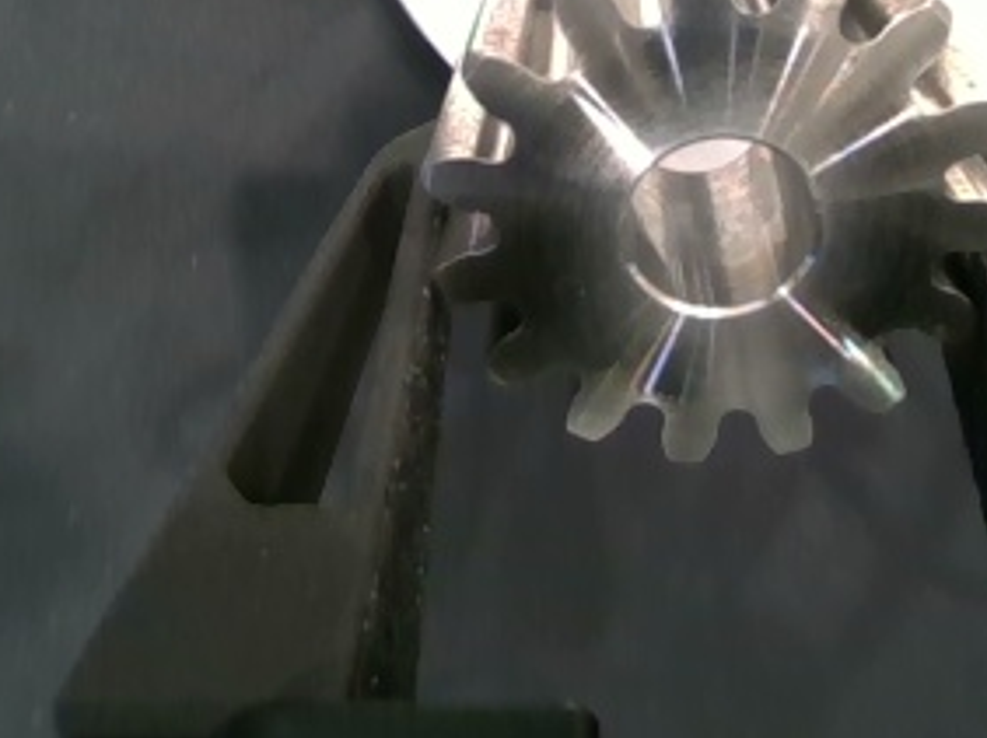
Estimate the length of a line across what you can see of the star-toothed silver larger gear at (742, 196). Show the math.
Actual span ≈ 4.7 cm
Opposite edges: (486, 3), (917, 327)
Span in the image = √((917 - 486)² + (327 - 3)²) = 539 px
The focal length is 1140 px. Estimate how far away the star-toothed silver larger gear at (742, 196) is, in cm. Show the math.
Distance from the camera = focal length × actual span / span in the image = 1140 × 4.7 / 539 = 9.9 cm
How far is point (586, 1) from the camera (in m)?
0.091
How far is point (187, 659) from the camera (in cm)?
6.7
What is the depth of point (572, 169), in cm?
9.5
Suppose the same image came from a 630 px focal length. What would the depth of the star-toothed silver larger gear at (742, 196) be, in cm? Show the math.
Distance from the camera = focal length × actual span / span in the image = 630 × 4.7 / 539 = 5.5 cm
